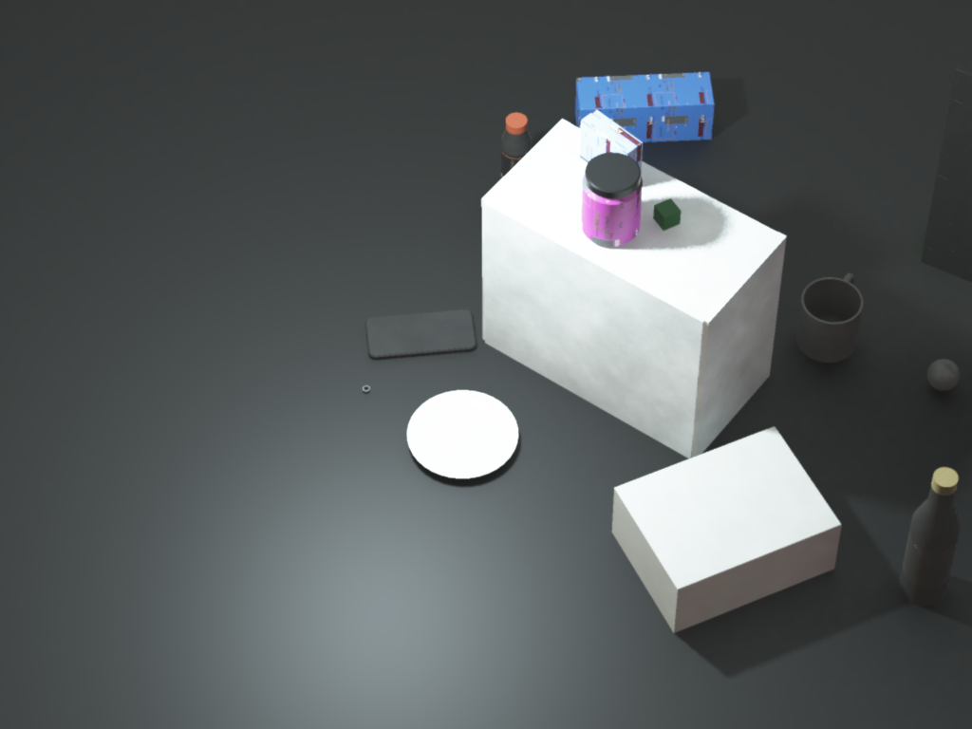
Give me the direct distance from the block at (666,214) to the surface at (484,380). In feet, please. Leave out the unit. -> 1.3
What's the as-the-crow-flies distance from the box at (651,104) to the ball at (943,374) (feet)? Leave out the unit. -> 2.0
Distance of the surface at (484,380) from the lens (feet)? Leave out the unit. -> 12.1
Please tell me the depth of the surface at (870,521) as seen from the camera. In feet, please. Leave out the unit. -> 11.6
